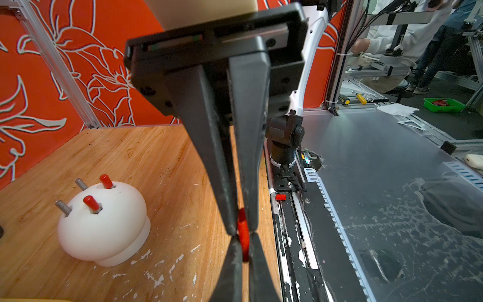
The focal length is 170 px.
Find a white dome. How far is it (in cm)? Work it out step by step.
Pixel: (105, 235)
Edges: (96, 183), (110, 266)
Span in pixels = √((110 − 96)² + (266 − 183)²) = 84 px
Actual span ≈ 13.6 cm
Distance = focal length × actual span ÷ span in pixels = 170 × 13.6 ÷ 84 = 27.5 cm
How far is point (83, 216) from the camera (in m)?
0.25
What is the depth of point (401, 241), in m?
0.30
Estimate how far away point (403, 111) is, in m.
0.66
